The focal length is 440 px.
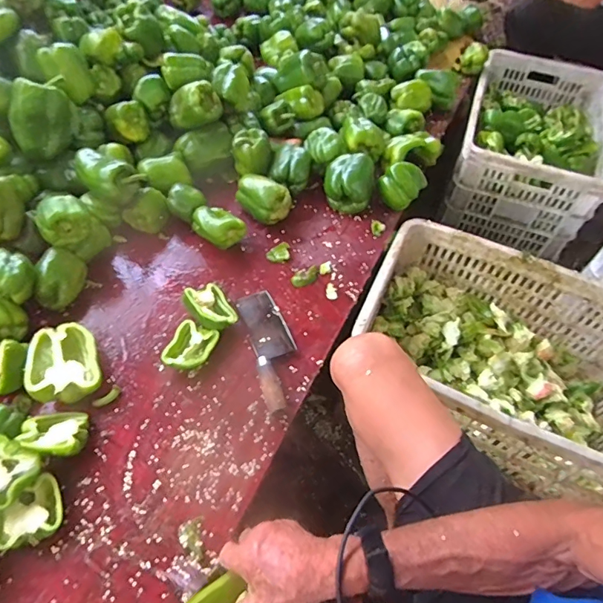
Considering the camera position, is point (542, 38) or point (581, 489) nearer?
point (581, 489)

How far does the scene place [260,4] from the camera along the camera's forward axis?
48.51 inches

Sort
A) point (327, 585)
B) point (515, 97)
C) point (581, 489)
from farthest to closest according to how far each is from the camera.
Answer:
1. point (515, 97)
2. point (581, 489)
3. point (327, 585)

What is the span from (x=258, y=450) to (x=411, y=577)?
276 mm

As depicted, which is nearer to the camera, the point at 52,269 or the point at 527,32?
the point at 52,269

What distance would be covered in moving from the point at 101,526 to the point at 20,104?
2.215ft

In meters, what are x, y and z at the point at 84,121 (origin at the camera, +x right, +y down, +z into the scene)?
(-0.399, -0.331, 0.815)

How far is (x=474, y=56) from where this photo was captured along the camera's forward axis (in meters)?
1.130

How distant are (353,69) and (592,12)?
1.924ft

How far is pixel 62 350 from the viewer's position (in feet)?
2.171

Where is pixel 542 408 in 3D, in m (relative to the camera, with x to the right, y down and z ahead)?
(0.469, 0.207, 0.863)

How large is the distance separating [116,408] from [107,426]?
0.029m

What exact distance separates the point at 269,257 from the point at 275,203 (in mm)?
104

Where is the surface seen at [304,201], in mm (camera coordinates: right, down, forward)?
(5, -209, 931)

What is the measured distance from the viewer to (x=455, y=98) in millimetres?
1085

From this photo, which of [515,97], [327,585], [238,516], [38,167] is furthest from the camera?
[515,97]

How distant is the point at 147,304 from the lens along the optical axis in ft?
2.492

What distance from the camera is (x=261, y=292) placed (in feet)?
2.575

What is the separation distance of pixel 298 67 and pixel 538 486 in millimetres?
932

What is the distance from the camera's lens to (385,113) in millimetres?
1022

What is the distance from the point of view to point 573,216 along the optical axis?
1040mm

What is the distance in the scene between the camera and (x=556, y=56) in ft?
3.727
